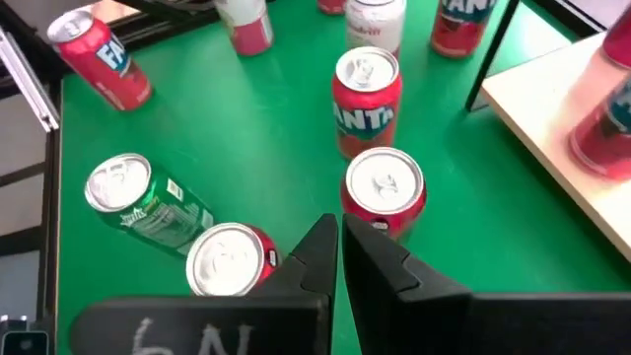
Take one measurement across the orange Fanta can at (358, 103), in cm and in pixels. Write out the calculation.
Actual size: about 6.1 cm
Opposite edges: (332, 103), (399, 103)
Size in the image = 399 - 332 = 67 px
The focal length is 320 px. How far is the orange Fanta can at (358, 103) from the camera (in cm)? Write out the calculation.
Depth = focal length * actual size / size in the image = 320 * 6.1 / 67 = 29.1 cm
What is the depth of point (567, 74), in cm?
34.7
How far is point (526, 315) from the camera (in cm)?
3.5
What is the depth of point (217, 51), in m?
0.504
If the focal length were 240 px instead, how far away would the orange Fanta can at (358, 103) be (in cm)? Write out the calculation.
Depth = focal length * actual size / size in the image = 240 * 6.1 / 67 = 21.9 cm
